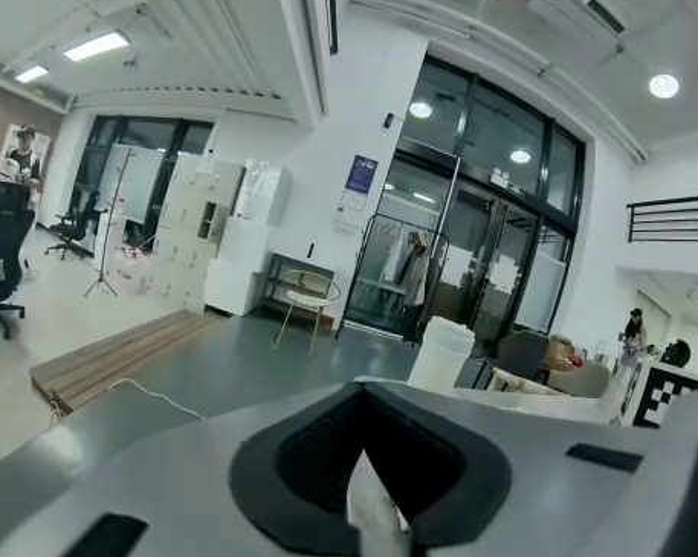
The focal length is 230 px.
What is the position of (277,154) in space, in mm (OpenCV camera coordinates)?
(-867, -1474, 2498)

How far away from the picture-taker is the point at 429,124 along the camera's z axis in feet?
9.064

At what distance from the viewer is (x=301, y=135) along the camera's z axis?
2480mm

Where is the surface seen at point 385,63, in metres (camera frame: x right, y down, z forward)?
(0.464, -2.896, 2.379)

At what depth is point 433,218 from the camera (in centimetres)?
289.9

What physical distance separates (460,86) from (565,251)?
324.1cm

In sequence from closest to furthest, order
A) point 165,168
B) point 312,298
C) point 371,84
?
point 312,298 → point 371,84 → point 165,168

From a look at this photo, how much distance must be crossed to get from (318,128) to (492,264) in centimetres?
295.9

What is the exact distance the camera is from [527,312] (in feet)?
10.100

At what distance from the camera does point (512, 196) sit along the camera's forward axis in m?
2.794

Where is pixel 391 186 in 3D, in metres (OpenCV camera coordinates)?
(0.552, -1.199, 2.845)

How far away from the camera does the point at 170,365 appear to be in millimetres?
1196

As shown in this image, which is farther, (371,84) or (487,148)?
(487,148)

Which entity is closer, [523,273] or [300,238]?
[300,238]

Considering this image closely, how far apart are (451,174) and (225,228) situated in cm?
285.9

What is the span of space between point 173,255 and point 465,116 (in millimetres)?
4261

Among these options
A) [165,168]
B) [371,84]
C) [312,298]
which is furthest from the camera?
[165,168]

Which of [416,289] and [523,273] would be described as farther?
[523,273]

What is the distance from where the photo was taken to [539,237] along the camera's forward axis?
9.465ft

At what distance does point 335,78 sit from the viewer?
239.6cm

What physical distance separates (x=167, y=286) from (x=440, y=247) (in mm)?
3388

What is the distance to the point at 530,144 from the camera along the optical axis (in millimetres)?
2833

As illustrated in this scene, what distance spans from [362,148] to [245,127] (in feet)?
4.952
